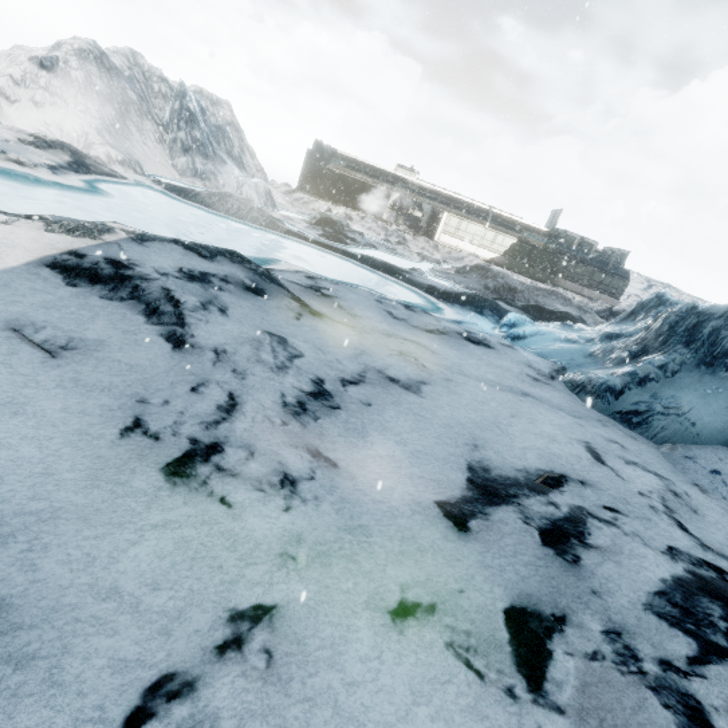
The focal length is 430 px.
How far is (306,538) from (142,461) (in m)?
1.60

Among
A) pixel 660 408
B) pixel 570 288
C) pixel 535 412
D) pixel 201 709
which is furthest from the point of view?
pixel 570 288

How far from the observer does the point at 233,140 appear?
32035 millimetres

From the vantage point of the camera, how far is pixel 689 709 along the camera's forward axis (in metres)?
2.83

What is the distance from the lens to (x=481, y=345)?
39.8 feet

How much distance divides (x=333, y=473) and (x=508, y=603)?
6.48 ft

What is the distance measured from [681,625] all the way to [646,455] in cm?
583

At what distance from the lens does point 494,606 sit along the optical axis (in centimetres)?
335

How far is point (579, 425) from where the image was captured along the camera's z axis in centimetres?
875

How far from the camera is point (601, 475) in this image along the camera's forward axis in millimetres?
6536

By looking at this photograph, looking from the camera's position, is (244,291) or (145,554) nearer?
(145,554)

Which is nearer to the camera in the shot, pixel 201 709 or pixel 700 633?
pixel 201 709

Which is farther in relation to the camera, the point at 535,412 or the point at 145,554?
the point at 535,412

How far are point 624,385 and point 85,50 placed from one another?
96.0 feet

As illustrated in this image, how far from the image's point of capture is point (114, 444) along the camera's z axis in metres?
3.81

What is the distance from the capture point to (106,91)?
23701mm

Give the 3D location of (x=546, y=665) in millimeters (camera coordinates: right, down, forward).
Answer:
(1281, 2124, 2912)

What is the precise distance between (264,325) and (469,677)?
5895 millimetres

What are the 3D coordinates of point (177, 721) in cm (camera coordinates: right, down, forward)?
(-91, 175, 198)

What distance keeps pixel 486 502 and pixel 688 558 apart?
230 cm

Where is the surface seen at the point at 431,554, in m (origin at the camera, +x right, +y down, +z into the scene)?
(0.60, 1.71, 3.75)

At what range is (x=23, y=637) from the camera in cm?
213

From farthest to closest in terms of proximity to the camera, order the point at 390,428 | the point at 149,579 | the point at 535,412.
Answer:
the point at 535,412 → the point at 390,428 → the point at 149,579
